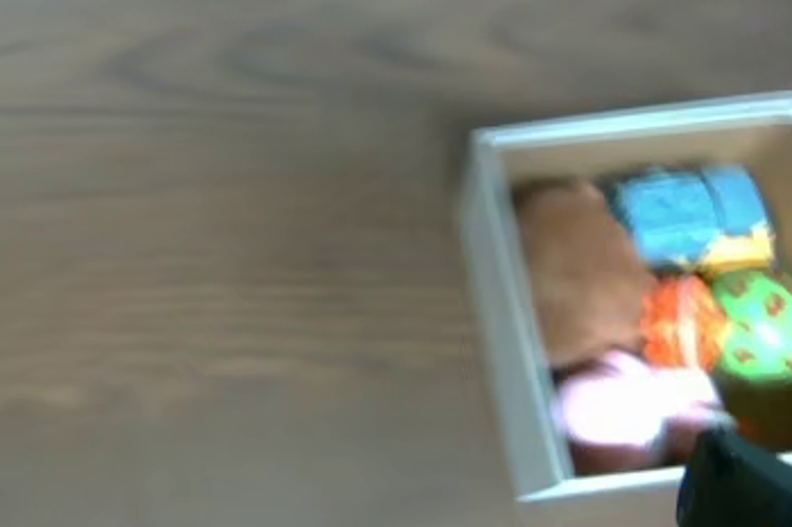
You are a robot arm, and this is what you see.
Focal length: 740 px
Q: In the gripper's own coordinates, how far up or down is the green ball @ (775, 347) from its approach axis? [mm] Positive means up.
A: -170
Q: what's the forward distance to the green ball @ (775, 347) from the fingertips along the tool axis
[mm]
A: 253
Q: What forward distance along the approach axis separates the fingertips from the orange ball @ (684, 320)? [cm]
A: 25
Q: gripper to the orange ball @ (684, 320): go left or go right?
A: right
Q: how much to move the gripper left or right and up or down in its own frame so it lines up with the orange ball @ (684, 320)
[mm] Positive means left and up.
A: (-193, -150)
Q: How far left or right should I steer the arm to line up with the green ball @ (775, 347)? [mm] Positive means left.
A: -248
